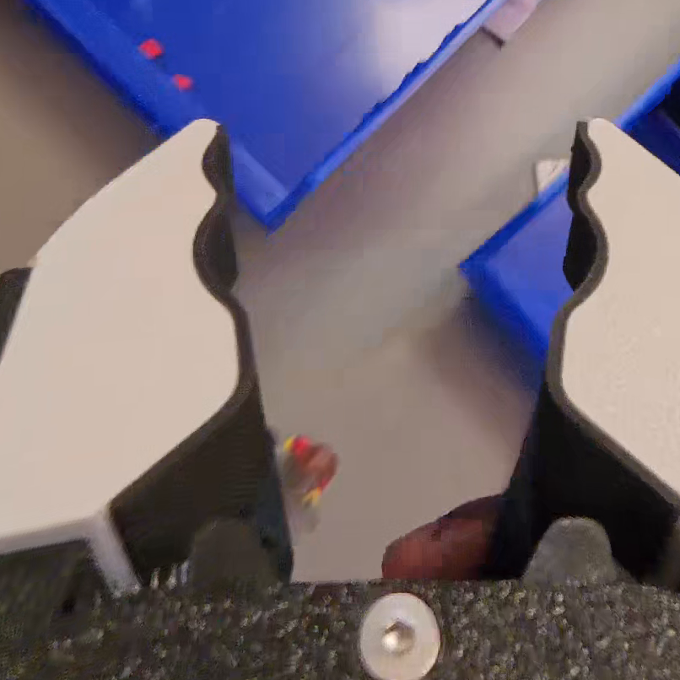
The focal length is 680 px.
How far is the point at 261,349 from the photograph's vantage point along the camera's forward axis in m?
0.323

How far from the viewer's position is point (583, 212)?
0.314 ft

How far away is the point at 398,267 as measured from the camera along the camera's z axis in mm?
327

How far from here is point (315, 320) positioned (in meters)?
0.325

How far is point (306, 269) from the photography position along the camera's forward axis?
324mm

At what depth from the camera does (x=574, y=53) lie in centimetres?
33.0

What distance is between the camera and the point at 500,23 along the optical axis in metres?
0.322

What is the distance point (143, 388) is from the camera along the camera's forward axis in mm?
79
